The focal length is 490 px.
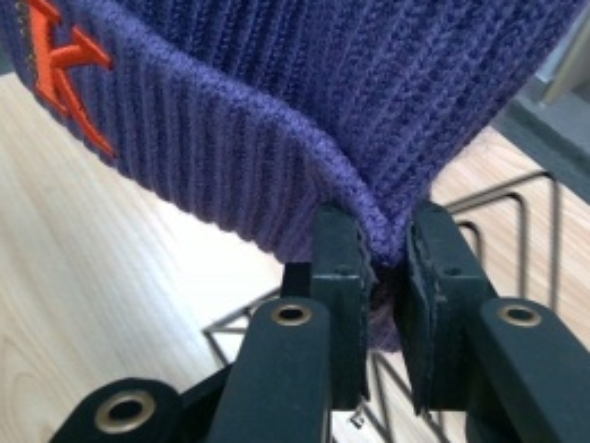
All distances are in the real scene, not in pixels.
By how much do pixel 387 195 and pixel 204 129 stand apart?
2.33 inches

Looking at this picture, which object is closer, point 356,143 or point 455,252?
point 455,252

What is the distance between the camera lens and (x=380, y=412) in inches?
12.97

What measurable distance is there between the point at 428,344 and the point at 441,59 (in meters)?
0.05

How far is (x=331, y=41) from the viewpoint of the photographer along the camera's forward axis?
0.11 metres

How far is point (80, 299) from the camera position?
0.37m

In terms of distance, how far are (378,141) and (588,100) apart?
1.70 metres

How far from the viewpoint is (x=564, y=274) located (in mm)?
402

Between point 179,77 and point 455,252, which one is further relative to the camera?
point 179,77

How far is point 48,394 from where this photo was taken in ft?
1.09

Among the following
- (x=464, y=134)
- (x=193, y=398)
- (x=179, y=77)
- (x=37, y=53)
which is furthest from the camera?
(x=37, y=53)

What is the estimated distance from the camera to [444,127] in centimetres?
9.2

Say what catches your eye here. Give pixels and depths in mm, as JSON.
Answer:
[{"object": "hat", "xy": [310, 71], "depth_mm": 134}]

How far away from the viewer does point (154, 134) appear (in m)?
0.16

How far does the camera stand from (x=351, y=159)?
4.49 inches

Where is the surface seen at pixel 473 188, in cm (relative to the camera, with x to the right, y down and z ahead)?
(17.0, -3.1, 45.4)

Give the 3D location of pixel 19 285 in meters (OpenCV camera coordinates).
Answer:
(-0.200, 0.047, 0.377)

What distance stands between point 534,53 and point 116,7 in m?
0.10
